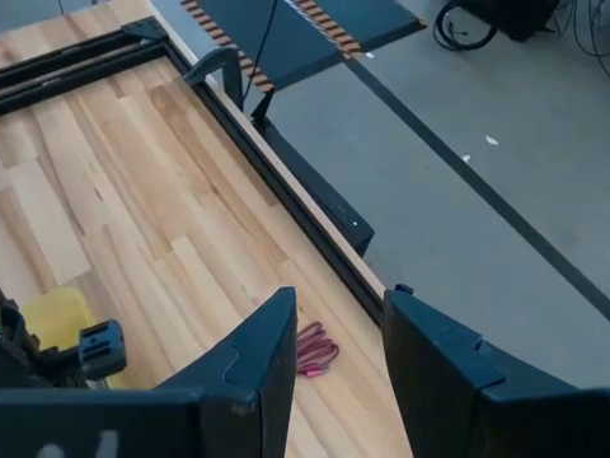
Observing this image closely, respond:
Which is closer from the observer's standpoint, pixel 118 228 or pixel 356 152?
pixel 118 228

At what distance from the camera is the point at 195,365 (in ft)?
0.212

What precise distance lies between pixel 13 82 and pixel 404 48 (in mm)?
1830

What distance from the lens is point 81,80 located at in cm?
65.8

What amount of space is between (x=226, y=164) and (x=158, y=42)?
28.2 cm

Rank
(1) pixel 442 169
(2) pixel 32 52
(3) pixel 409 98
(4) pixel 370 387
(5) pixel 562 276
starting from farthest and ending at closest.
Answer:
1. (3) pixel 409 98
2. (1) pixel 442 169
3. (5) pixel 562 276
4. (2) pixel 32 52
5. (4) pixel 370 387

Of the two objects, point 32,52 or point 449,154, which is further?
point 449,154

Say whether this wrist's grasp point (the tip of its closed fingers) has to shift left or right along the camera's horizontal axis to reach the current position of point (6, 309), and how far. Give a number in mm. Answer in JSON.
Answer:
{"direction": "left", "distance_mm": 248}

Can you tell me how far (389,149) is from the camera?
1.727 metres

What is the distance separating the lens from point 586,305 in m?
1.444

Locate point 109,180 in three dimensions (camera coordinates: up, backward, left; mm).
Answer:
(69, -577, 274)

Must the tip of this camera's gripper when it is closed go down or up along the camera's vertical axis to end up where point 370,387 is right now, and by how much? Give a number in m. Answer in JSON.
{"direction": "down", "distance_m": 0.161}

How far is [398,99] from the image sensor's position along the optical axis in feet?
6.136

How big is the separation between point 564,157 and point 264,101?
1408 millimetres

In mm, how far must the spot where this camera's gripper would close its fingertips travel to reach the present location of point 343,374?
394

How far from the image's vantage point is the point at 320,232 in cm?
55.2

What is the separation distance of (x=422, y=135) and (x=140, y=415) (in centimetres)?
186.5

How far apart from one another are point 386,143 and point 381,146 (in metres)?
0.034

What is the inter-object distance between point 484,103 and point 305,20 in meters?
0.977

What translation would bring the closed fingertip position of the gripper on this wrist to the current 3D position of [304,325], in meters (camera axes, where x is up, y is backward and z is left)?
(-0.096, -0.388, 0.011)

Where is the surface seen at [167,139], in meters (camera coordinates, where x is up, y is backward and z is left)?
(0.135, -0.620, 0.207)

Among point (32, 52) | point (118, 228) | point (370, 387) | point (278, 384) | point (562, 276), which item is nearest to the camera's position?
point (278, 384)

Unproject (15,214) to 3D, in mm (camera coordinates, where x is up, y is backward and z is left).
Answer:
(19, -539, 382)

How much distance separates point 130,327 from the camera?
480mm

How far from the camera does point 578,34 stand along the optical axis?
2218 millimetres

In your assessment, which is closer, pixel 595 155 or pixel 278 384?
pixel 278 384

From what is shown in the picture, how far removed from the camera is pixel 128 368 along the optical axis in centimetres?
45.8
